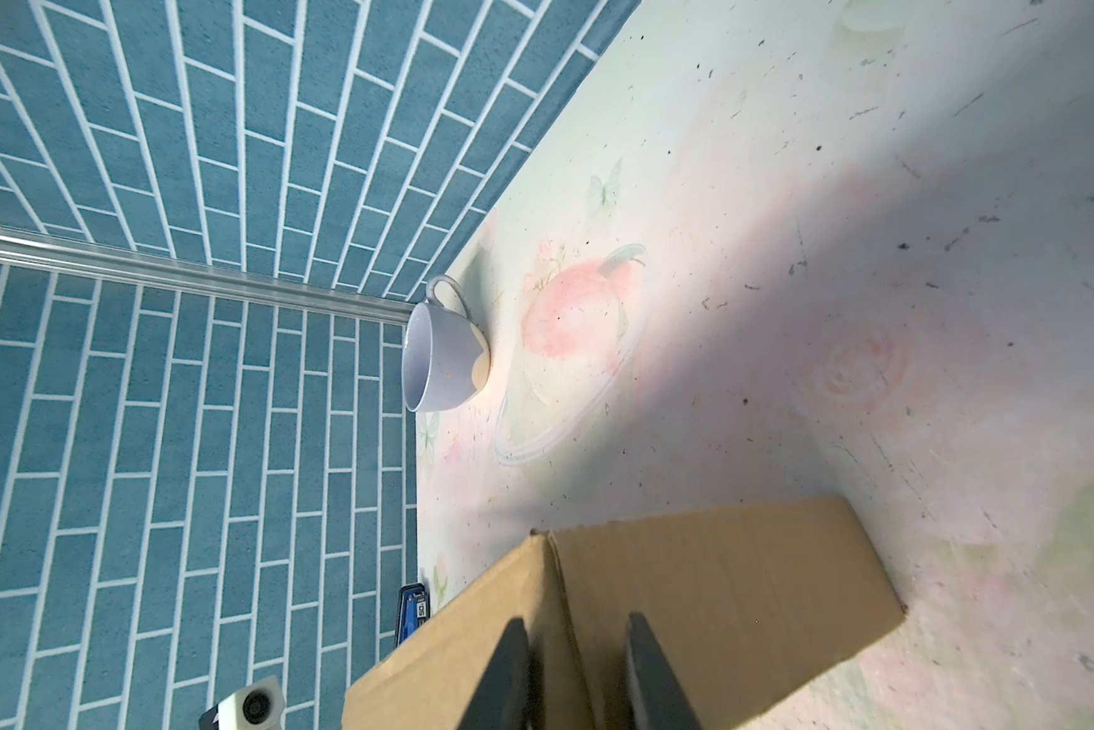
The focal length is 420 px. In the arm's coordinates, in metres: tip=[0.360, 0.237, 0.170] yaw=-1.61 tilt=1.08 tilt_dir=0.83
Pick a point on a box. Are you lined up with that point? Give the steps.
Box: at (760, 588)
Going straight down, the gripper lands at: (804, 567)
Offset right in the picture ~ 0.007 m (as if seen from straight overhead; perspective puts the point's pixel left of the landing spot)
Offset up in the picture ~ 0.001 m
Picture right, in the arm's axes = (cos(yaw), sin(yaw)) = (cos(-1.61), sin(-1.61)) = (-0.039, -0.999)
Picture up, in the arm's axes = (-sin(yaw), cos(yaw)) = (0.999, -0.039)
Move = offset right * picture right + offset up * picture up = 0.007 * (-0.039, -0.999) + 0.001 * (0.999, -0.039) = (0.001, -0.007) m
New position = tip + move = (0.360, 0.237) + (0.001, -0.007) = (0.361, 0.230) m
Length of the move = sqrt(0.001**2 + (-0.007)**2) = 0.007 m
Lined up (within 0.02 m)? 0.007 < 0.02, so yes
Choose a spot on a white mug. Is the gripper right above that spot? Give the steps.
White mug: at (446, 350)
Going straight down, the gripper lands at: (804, 567)
Offset right in the picture ~ -0.365 m
Offset up in the picture ~ 0.142 m
Picture right, in the arm's axes = (cos(yaw), sin(yaw)) = (cos(-1.61), sin(-1.61)) = (-0.039, -0.999)
Picture up, in the arm's axes = (-sin(yaw), cos(yaw)) = (0.999, -0.039)
Move = offset right * picture right + offset up * picture up = -0.365 * (-0.039, -0.999) + 0.142 * (0.999, -0.039) = (0.156, 0.359) m
New position = tip + move = (0.360, 0.237) + (0.156, 0.359) = (0.516, 0.596) m
Length of the move = sqrt(0.156**2 + 0.359**2) = 0.391 m
Lined up (within 0.02 m)? 0.391 >= 0.02, so no
